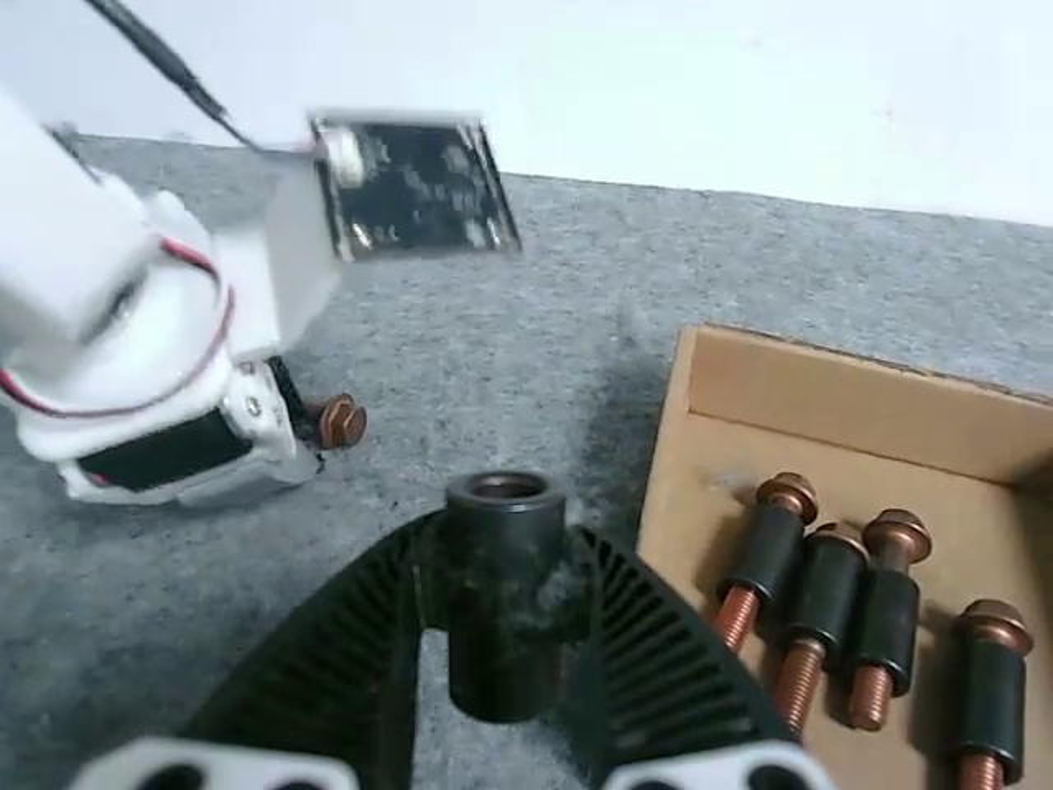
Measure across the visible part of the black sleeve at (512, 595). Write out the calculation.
Physical span ≈ 2.1 cm
Edges: (448, 600), (591, 590)
Span in the image = √((591 − 448)² + (600 − 590)²) = 143 px
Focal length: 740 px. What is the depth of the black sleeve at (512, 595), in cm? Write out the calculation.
Depth = focal length × physical span / span in the image = 740 × 2.1 / 143 = 10.9 cm
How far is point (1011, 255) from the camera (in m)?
0.427
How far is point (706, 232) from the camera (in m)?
0.408
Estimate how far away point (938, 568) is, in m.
0.244
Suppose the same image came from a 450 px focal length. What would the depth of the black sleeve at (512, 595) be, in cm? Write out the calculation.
Depth = focal length × physical span / span in the image = 450 × 2.1 / 143 = 6.6 cm
